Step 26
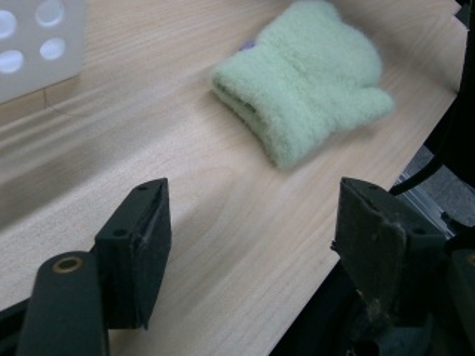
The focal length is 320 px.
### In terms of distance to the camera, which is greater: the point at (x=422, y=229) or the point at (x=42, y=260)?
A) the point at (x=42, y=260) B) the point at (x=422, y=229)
A

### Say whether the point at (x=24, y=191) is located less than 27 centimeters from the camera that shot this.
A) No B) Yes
B

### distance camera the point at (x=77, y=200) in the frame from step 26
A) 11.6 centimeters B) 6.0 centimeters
A

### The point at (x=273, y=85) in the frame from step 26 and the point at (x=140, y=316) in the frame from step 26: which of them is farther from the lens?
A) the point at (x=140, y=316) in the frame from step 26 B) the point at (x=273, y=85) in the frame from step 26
B

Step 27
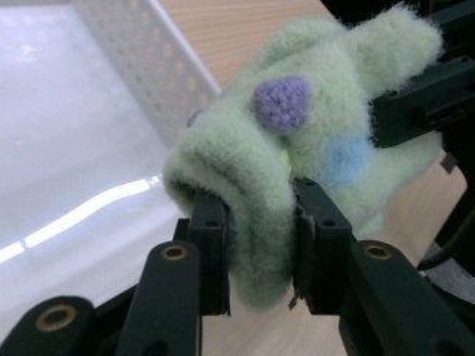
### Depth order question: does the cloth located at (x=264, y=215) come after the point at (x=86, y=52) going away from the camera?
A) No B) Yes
A

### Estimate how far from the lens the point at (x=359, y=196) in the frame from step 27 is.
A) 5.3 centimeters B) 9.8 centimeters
B

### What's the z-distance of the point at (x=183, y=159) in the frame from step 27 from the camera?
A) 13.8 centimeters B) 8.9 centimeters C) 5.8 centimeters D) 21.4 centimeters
B

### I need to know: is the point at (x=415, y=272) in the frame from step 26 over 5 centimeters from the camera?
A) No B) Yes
B

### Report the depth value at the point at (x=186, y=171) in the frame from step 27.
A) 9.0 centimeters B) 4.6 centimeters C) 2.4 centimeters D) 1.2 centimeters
A

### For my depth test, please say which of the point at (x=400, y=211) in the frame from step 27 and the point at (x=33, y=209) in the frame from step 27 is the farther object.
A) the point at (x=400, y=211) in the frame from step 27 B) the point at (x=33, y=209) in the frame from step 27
A

